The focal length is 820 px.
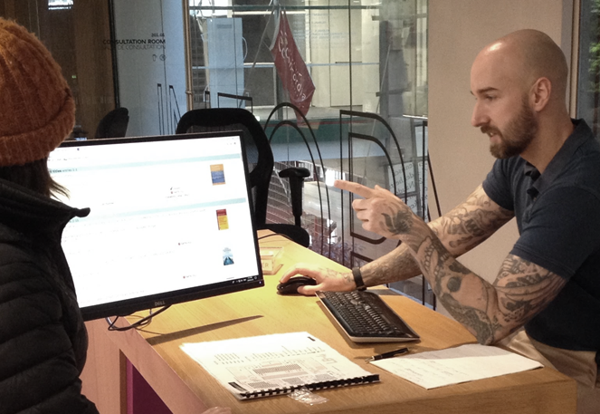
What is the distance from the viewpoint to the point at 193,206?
197 cm

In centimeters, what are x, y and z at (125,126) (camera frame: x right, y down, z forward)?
(-130, -60, 603)

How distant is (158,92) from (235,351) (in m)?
5.76

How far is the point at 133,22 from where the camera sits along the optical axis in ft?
24.1

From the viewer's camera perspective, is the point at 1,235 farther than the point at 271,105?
No

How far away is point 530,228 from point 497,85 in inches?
15.3

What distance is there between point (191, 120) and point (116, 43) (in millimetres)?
3636

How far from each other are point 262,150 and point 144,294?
2.27 m

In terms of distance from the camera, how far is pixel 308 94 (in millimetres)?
5342

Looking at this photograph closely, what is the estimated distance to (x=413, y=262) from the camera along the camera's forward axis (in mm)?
2337

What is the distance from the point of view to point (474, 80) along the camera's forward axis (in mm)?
2153

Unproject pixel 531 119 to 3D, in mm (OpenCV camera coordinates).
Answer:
(574, -219, 2068)

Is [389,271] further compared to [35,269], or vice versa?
[389,271]

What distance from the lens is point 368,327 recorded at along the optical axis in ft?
6.39

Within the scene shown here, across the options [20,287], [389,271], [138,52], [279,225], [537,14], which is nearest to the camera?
[20,287]

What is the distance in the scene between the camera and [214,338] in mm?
1938

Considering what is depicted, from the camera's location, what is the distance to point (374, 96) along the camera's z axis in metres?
4.70

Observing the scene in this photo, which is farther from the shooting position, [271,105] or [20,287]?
[271,105]

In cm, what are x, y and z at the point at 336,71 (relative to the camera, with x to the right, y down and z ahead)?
(22, -83, 502)

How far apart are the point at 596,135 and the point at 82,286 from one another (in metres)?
2.12

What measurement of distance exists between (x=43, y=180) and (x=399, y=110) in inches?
134

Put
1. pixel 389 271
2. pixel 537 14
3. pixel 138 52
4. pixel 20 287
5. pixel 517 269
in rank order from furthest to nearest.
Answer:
pixel 138 52
pixel 537 14
pixel 389 271
pixel 517 269
pixel 20 287

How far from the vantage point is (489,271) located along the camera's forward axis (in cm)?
355
